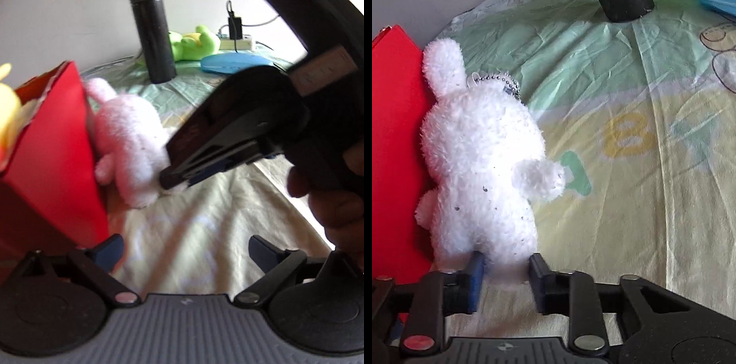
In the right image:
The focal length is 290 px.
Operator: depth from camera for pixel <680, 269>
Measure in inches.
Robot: 5 in
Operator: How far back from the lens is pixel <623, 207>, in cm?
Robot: 16 cm
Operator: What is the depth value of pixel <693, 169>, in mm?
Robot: 154 mm
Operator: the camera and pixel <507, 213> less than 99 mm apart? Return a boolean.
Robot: false
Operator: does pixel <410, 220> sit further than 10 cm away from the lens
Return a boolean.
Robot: true
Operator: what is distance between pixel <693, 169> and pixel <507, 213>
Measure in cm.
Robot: 11 cm
